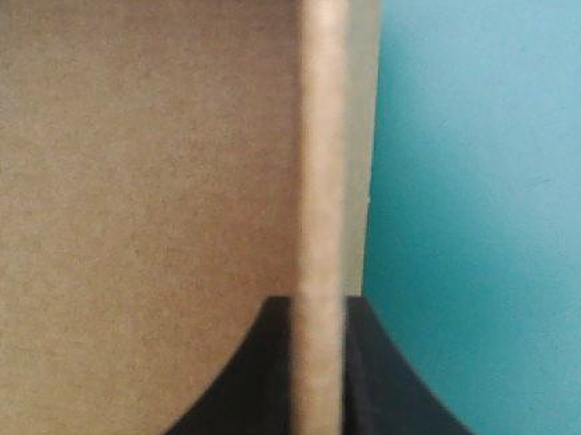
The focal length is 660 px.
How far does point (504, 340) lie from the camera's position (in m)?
0.197

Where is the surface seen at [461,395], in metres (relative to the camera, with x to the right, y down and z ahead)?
(0.051, 0.053, 0.200)

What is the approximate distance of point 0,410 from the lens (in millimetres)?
199

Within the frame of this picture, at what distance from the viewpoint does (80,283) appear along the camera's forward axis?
18.6 cm

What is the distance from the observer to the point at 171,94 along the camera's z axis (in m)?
0.171

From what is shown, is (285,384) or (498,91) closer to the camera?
(285,384)

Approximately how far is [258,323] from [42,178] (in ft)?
0.327

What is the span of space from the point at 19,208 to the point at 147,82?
5.1 centimetres

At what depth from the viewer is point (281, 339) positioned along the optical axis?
10.2 cm

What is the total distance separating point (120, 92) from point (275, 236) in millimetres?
56

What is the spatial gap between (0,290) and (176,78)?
0.258 ft

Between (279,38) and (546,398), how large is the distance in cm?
12.8

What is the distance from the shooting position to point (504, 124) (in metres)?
0.193

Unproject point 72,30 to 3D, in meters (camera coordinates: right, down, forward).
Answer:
(-0.056, -0.049, 0.171)

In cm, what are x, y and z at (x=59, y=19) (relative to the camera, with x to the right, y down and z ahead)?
(-6.0, -5.1, 17.1)

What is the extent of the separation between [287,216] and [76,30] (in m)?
0.073

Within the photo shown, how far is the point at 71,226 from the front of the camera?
182 millimetres

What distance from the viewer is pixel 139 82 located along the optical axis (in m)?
0.171

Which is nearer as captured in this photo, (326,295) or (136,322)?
(326,295)

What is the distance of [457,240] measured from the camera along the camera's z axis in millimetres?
197
